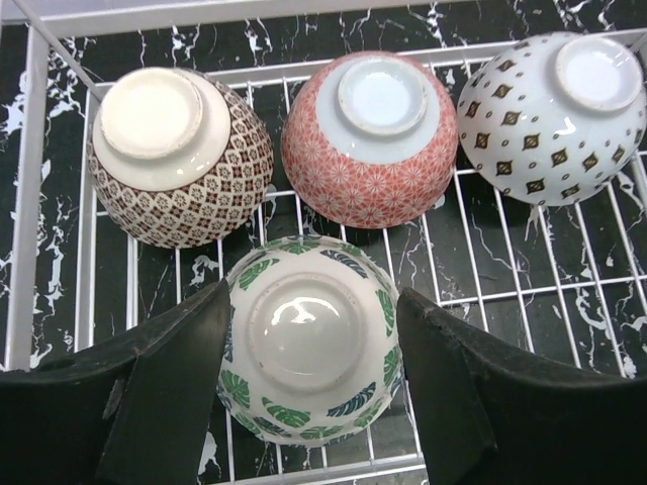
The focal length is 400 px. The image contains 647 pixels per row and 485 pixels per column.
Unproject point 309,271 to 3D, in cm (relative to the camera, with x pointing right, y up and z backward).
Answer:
(-0.3, -1.2, -18.8)

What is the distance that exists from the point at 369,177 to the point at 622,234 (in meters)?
0.225

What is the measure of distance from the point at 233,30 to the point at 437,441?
1.162 ft

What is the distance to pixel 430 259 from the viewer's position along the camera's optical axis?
0.295 metres

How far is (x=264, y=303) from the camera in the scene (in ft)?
0.595

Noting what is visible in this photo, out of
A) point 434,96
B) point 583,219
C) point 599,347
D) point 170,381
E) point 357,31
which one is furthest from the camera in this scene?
point 357,31

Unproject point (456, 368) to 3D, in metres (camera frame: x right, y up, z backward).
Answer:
(0.030, -0.026, -0.084)

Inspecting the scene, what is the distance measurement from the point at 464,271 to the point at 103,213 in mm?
274

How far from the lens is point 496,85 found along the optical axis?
236 mm

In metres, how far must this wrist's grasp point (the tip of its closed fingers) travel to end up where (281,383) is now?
0.053

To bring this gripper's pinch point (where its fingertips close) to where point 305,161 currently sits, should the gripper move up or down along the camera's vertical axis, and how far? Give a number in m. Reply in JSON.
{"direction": "up", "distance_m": 0.068}

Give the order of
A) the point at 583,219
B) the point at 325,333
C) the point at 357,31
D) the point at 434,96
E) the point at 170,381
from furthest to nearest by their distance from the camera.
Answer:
1. the point at 357,31
2. the point at 583,219
3. the point at 434,96
4. the point at 325,333
5. the point at 170,381

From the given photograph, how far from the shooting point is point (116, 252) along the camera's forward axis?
29.3 cm

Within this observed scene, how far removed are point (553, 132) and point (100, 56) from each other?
350 mm

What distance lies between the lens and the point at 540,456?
5.7cm

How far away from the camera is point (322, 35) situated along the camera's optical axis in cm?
34.2

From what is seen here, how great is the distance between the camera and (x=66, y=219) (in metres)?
0.298

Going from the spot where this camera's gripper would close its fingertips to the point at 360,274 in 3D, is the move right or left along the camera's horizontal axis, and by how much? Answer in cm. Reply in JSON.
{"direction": "right", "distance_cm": 2.4}

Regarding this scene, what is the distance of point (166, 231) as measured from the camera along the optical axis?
228 mm

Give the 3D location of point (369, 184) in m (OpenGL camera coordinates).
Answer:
(0.029, 0.034, -0.220)

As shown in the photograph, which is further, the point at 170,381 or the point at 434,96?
the point at 434,96

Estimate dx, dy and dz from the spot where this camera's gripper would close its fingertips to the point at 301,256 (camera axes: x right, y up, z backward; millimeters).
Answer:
(-5, 13, -47)

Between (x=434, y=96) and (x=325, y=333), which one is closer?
(x=325, y=333)

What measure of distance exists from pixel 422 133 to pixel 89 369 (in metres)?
0.194

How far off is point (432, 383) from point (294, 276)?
0.307 ft

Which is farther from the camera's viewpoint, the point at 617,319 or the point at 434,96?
the point at 617,319

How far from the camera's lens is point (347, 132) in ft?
0.697
